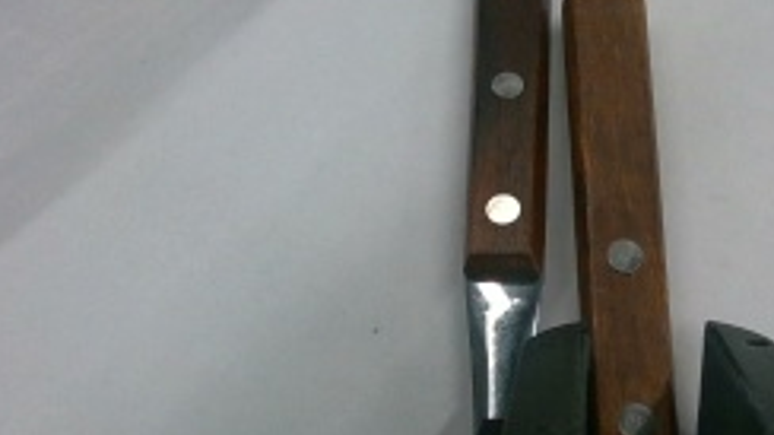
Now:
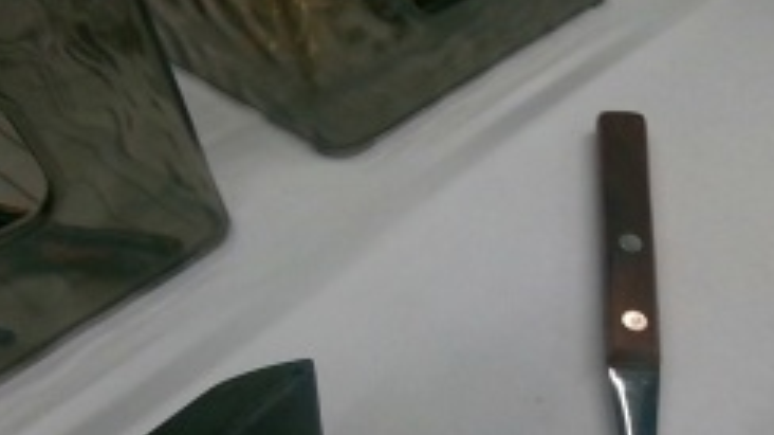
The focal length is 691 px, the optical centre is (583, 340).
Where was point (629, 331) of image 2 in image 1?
[494, 226]
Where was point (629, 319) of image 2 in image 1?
[495, 206]
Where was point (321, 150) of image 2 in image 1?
out of view
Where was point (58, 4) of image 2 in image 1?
out of view
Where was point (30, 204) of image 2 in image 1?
out of view
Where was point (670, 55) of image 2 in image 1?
out of view
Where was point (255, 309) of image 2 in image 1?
out of view
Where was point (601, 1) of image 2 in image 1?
out of view
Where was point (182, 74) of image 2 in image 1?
out of view
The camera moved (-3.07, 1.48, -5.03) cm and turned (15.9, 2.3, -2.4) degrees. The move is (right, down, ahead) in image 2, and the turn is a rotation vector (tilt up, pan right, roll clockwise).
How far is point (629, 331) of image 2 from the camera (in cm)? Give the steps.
In image 1: (494, 226)
Lens distortion: small
With the camera's turn undone = (494, 226) rotated by (-15.9, -2.3, 2.4) degrees = (467, 415)
Shift in x = 467 - 629 = -162 px
Pixels from centre = 467 - 583 = -116 px
Depth = (focal length * move right - pixels from centre * move ahead) / shift = (691 * (-3.07) - (-116) * (-5.03)) / (-162) = (-2121.37 - 583.48) / (-162) = -2704.85 / (-162) = 16.7 cm
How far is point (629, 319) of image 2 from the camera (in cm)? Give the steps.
In image 1: (495, 206)
Lens distortion: small
With the camera's turn undone = (495, 206) rotated by (-15.9, -2.3, 2.4) degrees = (470, 395)
Shift in x = 470 - 629 = -159 px
Pixels from centre = 470 - 583 = -113 px
Depth = (focal length * move right - pixels from centre * move ahead) / shift = (691 * (-3.07) - (-113) * (-5.03)) / (-159) = (-2121.37 - 568.39) / (-159) = -2689.76 / (-159) = 16.9 cm
